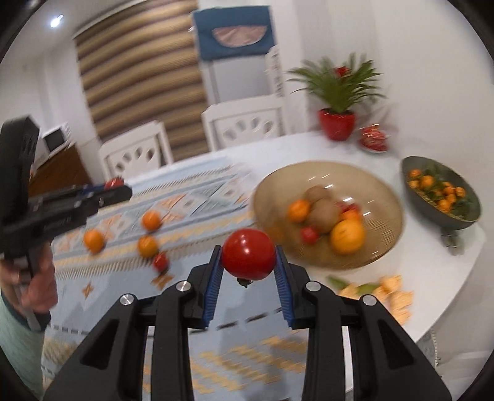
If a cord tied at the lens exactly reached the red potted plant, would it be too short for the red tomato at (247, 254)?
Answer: No.
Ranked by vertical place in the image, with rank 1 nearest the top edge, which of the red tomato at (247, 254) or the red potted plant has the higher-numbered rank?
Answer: The red tomato.
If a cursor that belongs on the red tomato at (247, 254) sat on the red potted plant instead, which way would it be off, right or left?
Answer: Right.
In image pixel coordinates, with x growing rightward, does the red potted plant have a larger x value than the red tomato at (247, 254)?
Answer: Yes.
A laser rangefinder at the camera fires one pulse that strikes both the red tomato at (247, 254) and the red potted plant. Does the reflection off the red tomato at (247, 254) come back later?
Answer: No.
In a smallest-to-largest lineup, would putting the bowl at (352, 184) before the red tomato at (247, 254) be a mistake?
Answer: Yes.
